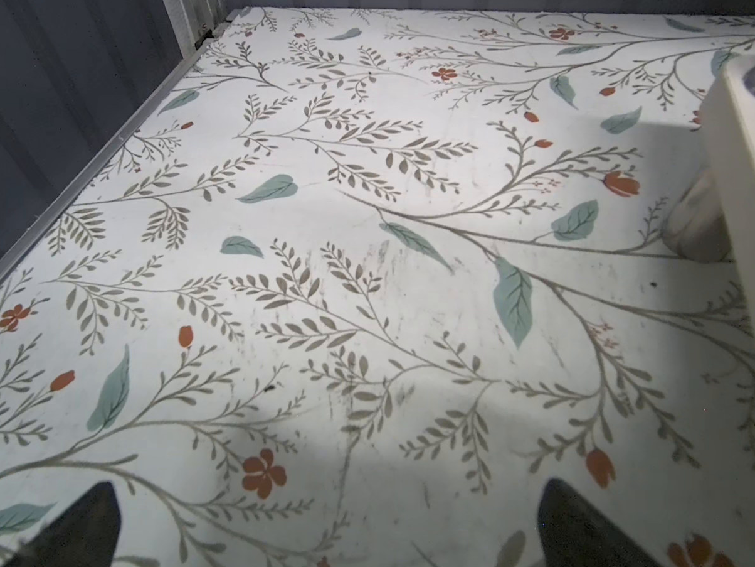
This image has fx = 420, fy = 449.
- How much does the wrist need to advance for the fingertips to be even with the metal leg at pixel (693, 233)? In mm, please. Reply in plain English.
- 93 millimeters along the approach axis.
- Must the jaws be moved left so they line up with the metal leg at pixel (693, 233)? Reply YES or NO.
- NO
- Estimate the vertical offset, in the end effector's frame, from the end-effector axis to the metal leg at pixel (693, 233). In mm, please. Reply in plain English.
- It's 22 millimeters up.
